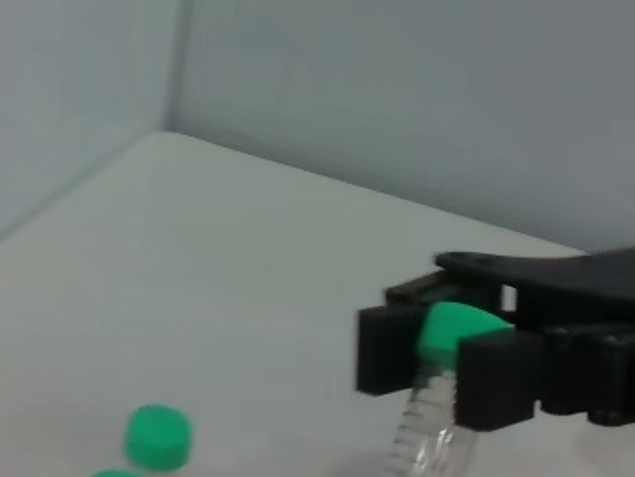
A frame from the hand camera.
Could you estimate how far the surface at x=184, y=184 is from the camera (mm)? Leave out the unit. 776
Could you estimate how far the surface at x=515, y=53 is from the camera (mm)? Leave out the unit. 784
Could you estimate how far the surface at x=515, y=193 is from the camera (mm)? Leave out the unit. 827
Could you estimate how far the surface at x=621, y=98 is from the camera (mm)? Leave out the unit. 781
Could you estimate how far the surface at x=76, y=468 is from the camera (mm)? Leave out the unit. 490
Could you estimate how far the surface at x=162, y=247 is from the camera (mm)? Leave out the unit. 688
